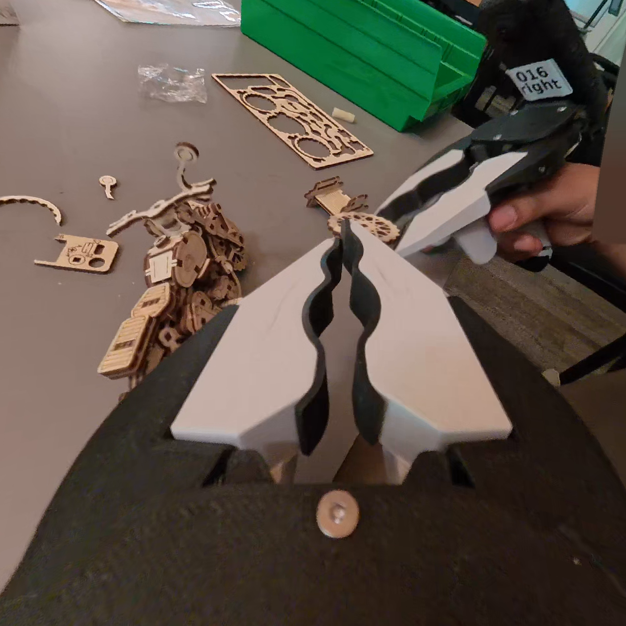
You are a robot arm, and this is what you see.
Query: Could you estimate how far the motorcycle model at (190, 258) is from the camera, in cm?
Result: 16.8 centimetres
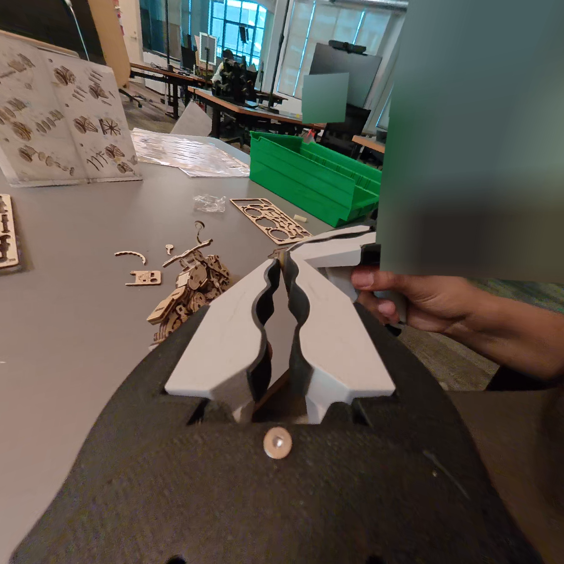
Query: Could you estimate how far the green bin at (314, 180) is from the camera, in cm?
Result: 48.1 centimetres
